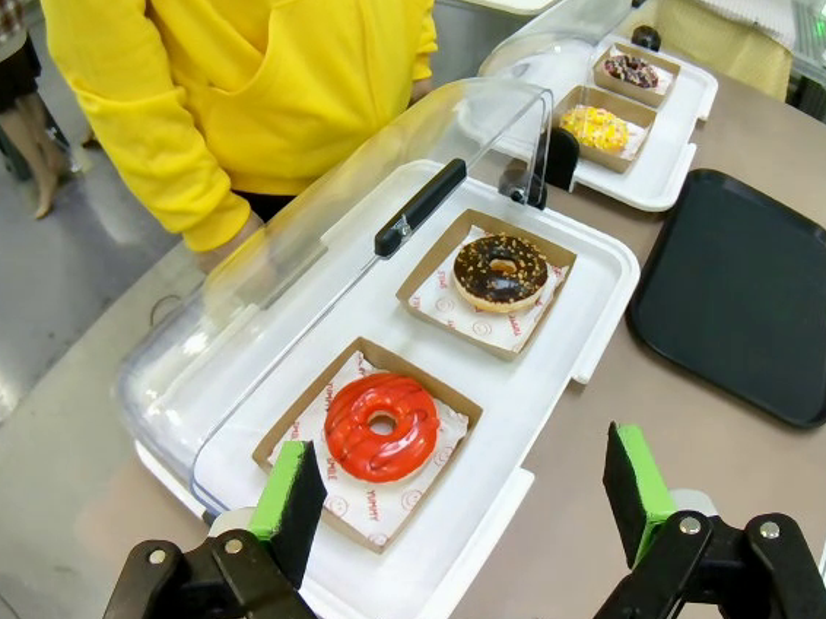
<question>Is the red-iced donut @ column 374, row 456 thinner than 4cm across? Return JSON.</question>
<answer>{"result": false}</answer>
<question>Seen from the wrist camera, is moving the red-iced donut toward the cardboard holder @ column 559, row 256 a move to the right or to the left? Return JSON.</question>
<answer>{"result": "right"}</answer>
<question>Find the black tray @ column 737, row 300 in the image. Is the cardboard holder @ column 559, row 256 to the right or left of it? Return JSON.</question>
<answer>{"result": "left"}</answer>
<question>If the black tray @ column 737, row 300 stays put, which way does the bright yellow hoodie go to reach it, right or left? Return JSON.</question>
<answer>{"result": "right"}</answer>
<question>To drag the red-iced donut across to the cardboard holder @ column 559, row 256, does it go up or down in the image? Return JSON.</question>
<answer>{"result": "up"}</answer>
